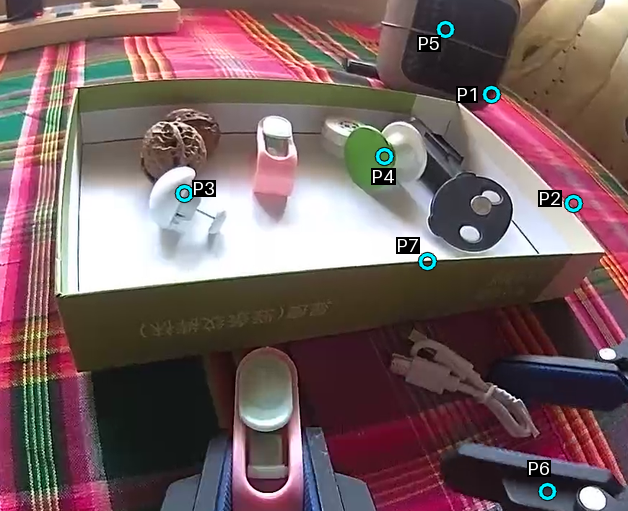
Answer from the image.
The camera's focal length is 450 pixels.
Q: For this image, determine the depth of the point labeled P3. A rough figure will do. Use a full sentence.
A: The distance between the lens and the point labeled P3 is 16 centimeters.
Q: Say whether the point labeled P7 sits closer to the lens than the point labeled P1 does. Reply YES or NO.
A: YES
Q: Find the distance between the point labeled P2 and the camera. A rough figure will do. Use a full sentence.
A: The point labeled P2 sits 32 centimeters from the camera.
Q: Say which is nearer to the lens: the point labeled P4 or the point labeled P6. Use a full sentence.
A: Of the point labeled P4 and the point labeled P6, the one in front from the camera's view is the point labeled P6.
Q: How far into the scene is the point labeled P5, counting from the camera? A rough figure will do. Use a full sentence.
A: Relative to the camera, the point labeled P5 sits at a depth of 32 centimeters.
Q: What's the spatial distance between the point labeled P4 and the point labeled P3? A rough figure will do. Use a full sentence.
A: Between the point labeled P4 and the point labeled P3, the distance is 10 centimeters.
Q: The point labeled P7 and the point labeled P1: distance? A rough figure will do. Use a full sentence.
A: The point labeled P1 lies at a distance from the point labeled P7 of about 30 centimeters.
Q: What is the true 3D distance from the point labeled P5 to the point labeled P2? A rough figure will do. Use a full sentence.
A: A straight line from the point labeled P5 to the point labeled P2 would be 17 centimeters long.
